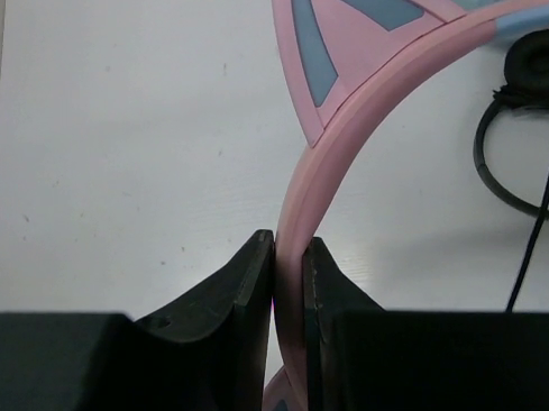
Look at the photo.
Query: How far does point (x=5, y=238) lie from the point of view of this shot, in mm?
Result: 527
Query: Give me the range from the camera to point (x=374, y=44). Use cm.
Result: 10.8
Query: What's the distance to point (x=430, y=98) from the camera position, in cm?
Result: 44.3
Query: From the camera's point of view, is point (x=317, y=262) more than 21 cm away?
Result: no
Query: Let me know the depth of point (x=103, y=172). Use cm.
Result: 51.7
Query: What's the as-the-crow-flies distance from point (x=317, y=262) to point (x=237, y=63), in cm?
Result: 43.6
